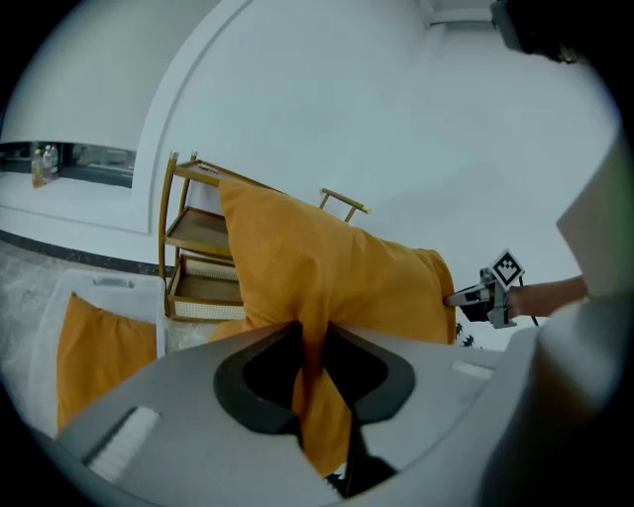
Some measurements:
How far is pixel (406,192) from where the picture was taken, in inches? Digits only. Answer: 25.7
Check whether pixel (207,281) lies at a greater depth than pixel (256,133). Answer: yep
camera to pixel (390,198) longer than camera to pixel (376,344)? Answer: yep
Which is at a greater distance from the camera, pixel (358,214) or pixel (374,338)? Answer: pixel (358,214)
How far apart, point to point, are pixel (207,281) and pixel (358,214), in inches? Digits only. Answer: 38.3
